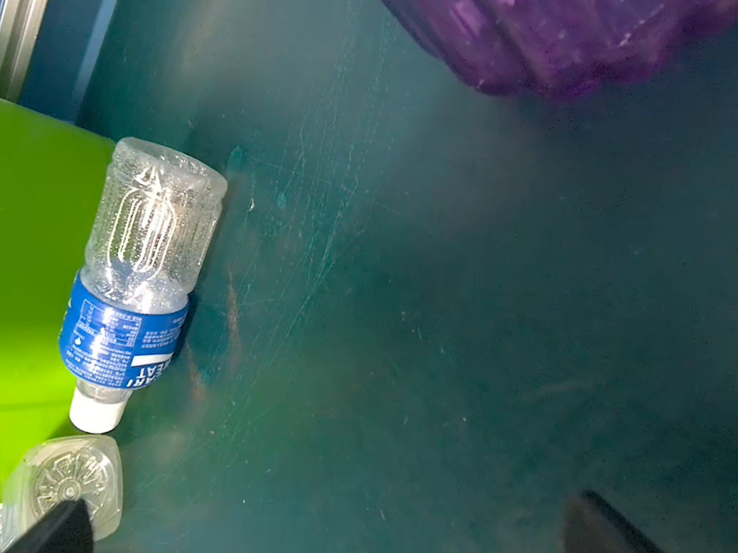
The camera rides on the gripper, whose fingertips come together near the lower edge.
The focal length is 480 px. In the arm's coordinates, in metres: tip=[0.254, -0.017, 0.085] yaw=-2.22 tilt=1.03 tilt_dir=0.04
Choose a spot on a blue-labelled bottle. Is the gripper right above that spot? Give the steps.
Blue-labelled bottle: at (120, 330)
Spot straight below the gripper: (494, 471)
Offset right in the picture ≈ -0.178 m
Offset up in the picture ≈ 0.052 m
Picture right, in the arm's axes = (cos(yaw), sin(yaw)) = (cos(-2.22), sin(-2.22)) = (-0.605, -0.797)
Picture up, in the arm's axes = (-sin(yaw), cos(yaw)) = (0.797, -0.605)
Move = offset right × picture right + offset up × picture up = -0.178 × (-0.605, -0.797) + 0.052 × (0.797, -0.605) = (0.149, 0.110) m
Goal = tip + move = (0.254, -0.017) + (0.149, 0.110) = (0.403, 0.093) m
Distance to move = √(0.149² + 0.110²) = 0.185 m
Lined up (within 0.02 m)? 0.185 ≥ 0.02, so no
